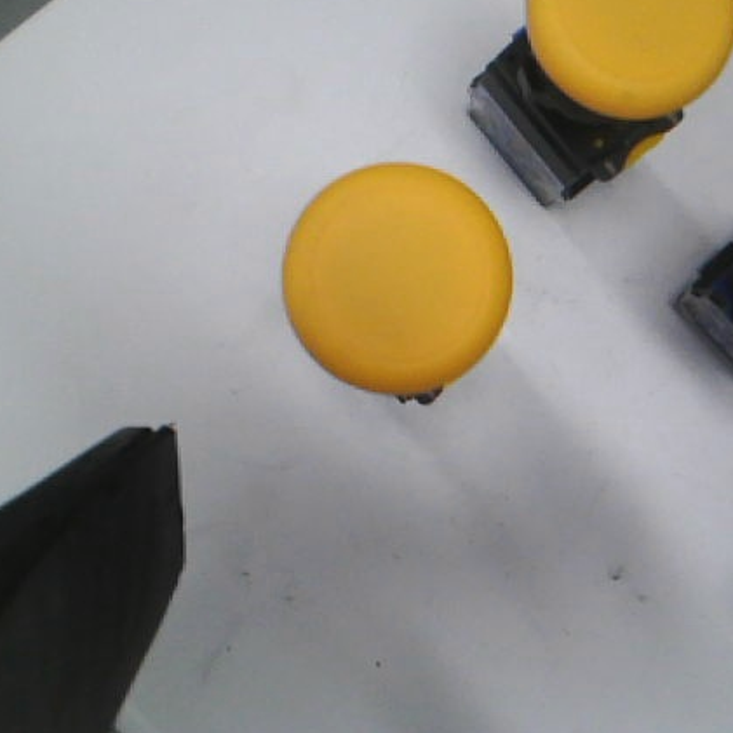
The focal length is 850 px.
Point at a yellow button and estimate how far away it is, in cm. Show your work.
Pixel: (397, 260)
Opposite edges: (397, 164), (397, 394)
Size in the image = 394 - 164 = 230 px
Physical size ≈ 3.8 cm
Depth = focal length × physical size / size in the image = 850 × 3.8 / 230 = 14.0 cm
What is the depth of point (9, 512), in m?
0.080
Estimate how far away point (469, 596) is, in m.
0.207
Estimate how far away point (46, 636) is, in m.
0.076
